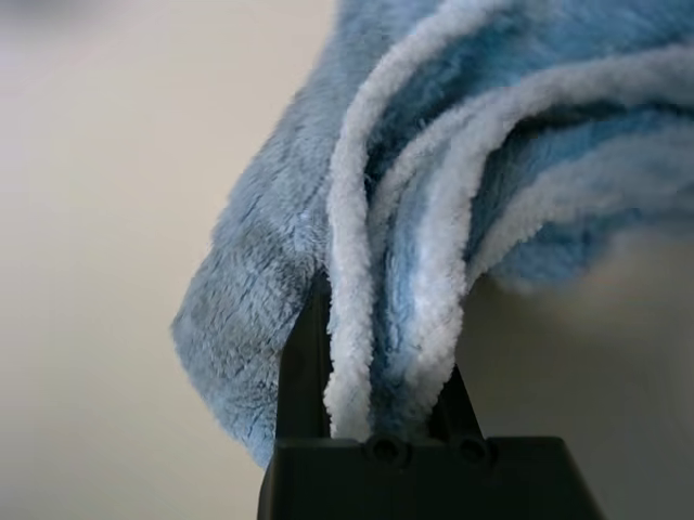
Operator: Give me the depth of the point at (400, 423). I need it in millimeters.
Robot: Its depth is about 93 millimeters.
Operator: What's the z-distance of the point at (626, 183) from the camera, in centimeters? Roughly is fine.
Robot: It's roughly 12 centimeters from the lens.
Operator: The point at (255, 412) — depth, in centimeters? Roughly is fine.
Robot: Around 13 centimeters.
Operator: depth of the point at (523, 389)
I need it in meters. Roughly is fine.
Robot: Maybe 0.14 meters.
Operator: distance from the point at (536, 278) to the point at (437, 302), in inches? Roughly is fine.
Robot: My estimate is 2 inches.
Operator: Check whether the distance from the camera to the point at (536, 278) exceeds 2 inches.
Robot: Yes
